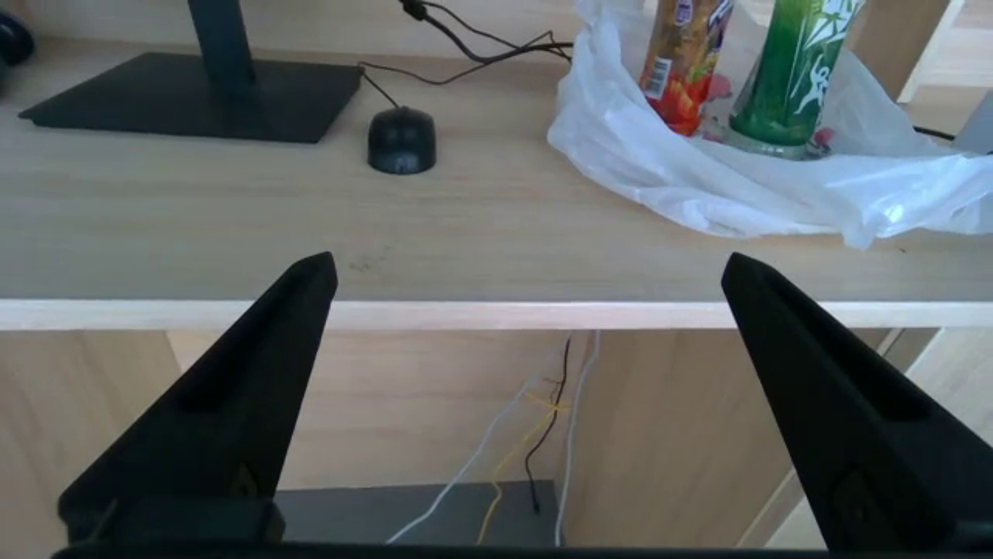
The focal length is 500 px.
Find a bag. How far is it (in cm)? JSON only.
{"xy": [894, 185], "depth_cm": 24.5}
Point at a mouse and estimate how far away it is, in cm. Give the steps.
Position in the image: (401, 129)
Endpoints: (368, 141), (435, 141)
Size in the image = 435 - 368 = 67 px
True size ≈ 4.8 cm
Depth = focal length × true size / size in the image = 500 × 4.8 / 67 = 35.8 cm
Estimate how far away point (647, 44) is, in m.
0.437
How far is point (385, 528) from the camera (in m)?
1.046
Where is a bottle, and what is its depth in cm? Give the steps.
Position in the image: (781, 101)
Endpoints: (759, 58), (827, 84)
Size in the image = √((827 - 759)² + (84 - 58)²) = 73 px
True size ≈ 5.7 cm
Depth = focal length × true size / size in the image = 500 × 5.7 / 73 = 39.0 cm
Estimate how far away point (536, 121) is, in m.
0.469
